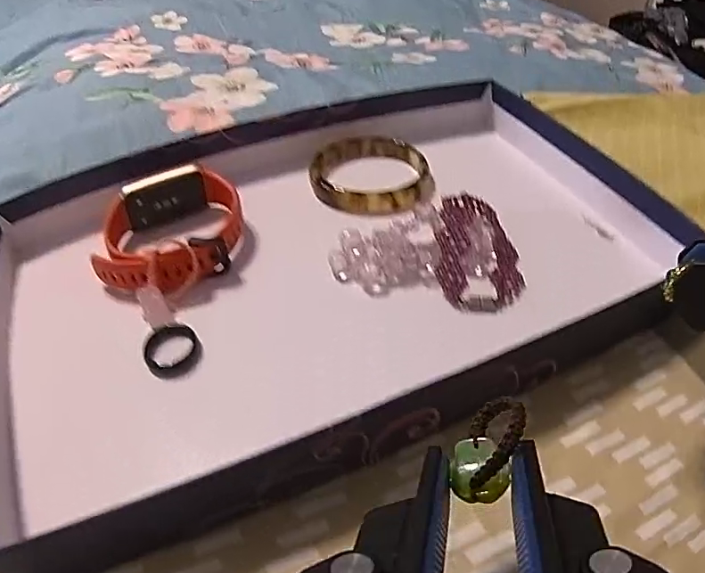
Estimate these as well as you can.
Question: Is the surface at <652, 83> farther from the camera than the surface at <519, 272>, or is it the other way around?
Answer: It would be the surface at <652, 83>.

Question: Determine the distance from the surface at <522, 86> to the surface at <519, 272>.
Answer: The distance is about 44.5 centimetres.

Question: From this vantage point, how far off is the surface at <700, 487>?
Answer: I'd say 15.0 centimetres.

